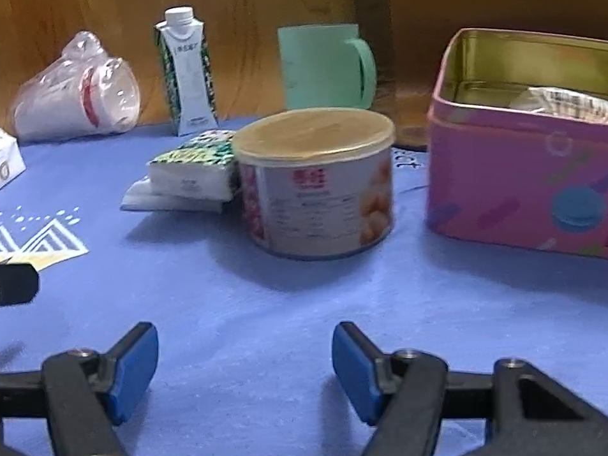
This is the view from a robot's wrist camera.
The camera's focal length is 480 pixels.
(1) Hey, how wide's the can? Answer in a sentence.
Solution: The can has a width of 74 millimeters.
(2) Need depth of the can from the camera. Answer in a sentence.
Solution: Relative to the camera, the can sits at a depth of 211 millimeters.
